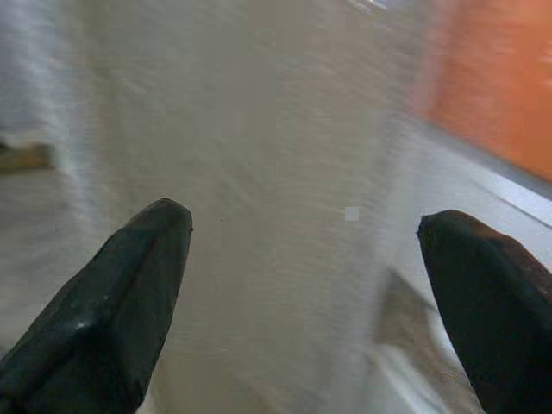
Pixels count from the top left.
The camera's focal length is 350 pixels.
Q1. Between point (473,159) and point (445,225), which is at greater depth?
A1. point (473,159)

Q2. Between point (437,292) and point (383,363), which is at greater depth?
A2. point (383,363)

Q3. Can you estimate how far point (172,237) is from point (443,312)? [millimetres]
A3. 70

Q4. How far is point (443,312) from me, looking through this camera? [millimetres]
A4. 88

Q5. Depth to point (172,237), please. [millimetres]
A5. 83

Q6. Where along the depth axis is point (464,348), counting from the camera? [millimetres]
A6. 79

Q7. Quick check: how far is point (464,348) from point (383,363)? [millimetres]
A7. 389

